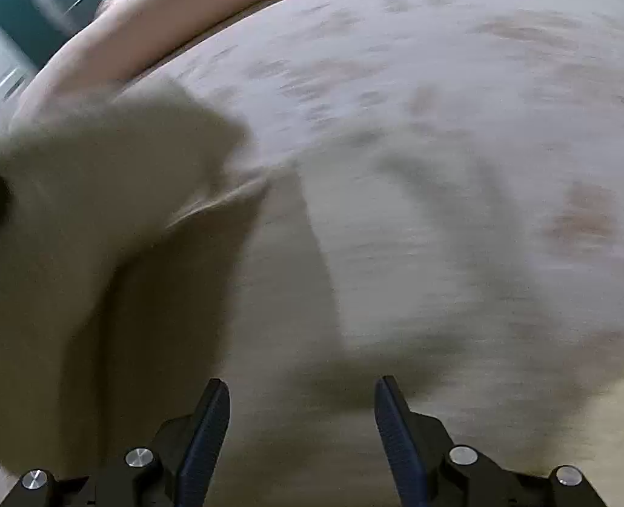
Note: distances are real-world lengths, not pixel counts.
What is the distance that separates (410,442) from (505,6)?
21.70 inches

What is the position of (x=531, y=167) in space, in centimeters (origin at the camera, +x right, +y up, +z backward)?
(15.5, 6.5, -22.7)

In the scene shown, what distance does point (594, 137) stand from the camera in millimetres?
218

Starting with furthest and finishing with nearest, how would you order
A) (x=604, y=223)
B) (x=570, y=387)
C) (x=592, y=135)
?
(x=592, y=135)
(x=604, y=223)
(x=570, y=387)

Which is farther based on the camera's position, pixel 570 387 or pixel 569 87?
pixel 569 87

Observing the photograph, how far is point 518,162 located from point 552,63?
6.54 inches

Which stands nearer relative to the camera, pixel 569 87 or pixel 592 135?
pixel 592 135

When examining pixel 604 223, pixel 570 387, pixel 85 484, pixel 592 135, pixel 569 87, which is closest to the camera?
pixel 85 484

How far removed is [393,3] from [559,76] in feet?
1.048

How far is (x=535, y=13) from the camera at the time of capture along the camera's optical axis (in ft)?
1.140

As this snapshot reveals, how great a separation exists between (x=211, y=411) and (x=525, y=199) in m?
0.224

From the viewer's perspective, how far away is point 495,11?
0.376 meters

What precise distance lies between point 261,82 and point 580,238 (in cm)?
40.2

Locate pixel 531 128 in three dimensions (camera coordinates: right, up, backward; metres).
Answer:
(0.173, 0.103, -0.246)

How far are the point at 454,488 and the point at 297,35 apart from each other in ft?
1.933

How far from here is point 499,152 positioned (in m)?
0.245

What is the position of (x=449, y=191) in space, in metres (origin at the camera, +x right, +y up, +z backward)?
(0.094, 0.044, -0.242)

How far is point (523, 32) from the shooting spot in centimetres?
32.6

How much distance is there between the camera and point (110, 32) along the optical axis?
678 mm

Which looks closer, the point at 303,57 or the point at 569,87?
the point at 569,87

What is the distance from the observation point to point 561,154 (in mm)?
223

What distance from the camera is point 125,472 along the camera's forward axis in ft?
0.206

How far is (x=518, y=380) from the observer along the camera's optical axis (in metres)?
0.156
